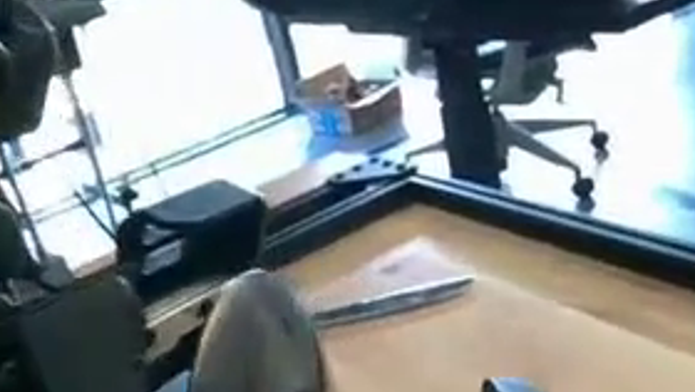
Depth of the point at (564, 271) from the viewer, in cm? 56.2cm from the camera.
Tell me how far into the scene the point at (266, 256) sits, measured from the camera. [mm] The camera is 661mm from the point at (266, 256).
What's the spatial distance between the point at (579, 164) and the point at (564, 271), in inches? ~88.7in
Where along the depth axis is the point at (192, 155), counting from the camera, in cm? Close to 367.0cm.
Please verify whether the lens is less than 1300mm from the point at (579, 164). No.
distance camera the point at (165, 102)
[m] The camera is 3.566m from the point at (165, 102).
